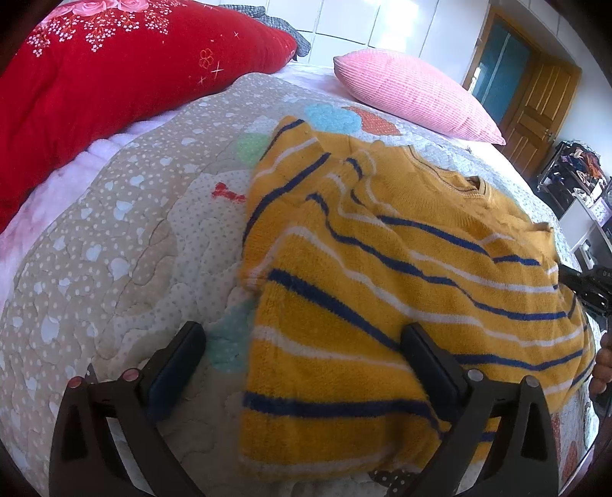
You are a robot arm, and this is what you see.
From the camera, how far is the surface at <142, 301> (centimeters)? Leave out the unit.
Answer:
9.5
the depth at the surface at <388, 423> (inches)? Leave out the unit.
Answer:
2.8
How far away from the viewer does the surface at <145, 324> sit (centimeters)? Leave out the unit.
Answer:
8.8
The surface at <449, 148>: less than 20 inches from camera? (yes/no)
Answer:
Yes
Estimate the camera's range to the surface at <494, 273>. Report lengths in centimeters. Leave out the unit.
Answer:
13.3
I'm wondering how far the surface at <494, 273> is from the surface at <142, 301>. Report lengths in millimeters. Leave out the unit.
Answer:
227
